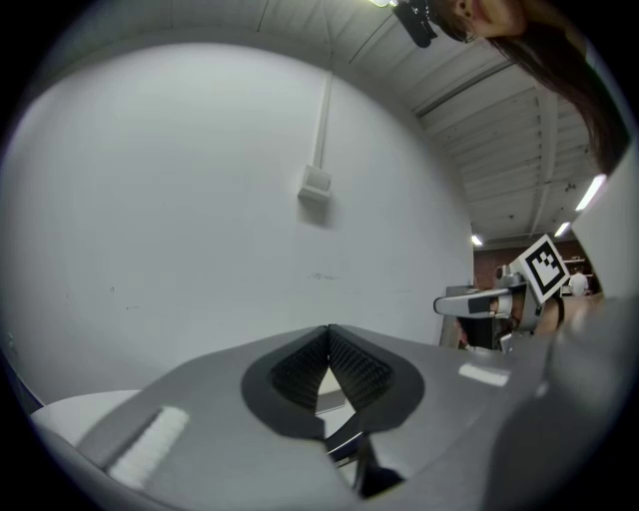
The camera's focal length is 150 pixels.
Operator: Which one is closer up, the spot at x=261, y=252 or the spot at x=409, y=221?
Robot: the spot at x=261, y=252
Operator: Who's farther from the camera here, the spot at x=205, y=313 or the spot at x=441, y=201?
Robot: the spot at x=441, y=201
Operator: Range to the spot at x=284, y=318? Report lengths in inches. Round it.
Robot: 15 inches
Operator: For this image, determine the depth of the spot at x=259, y=148. Report lengths in inches. Round it.
Robot: 15 inches
Operator: How long would a straight line from the spot at x=441, y=201 to the spot at x=256, y=231 be? Report lengths in inches. Round it.
Robot: 47 inches
